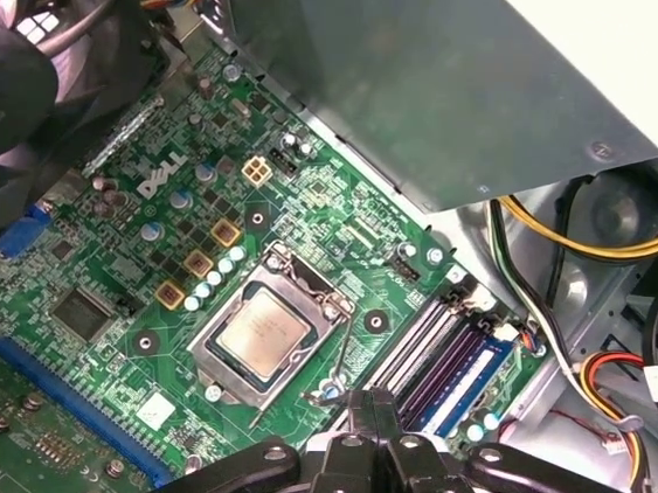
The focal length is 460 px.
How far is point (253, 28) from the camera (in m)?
0.197
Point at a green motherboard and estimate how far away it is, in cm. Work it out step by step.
Pixel: (223, 207)
Opposite edges: (98, 409), (330, 147)
Size in the image = √((330 - 98)² + (409 - 147)²) = 350 px
Real size ≈ 16.0 cm
Depth = focal length × real size / size in the image = 460 × 16.0 / 350 = 21.0 cm
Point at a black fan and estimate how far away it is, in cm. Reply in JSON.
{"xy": [47, 99], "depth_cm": 12.6}
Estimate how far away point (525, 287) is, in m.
0.234
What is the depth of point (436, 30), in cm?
11.1
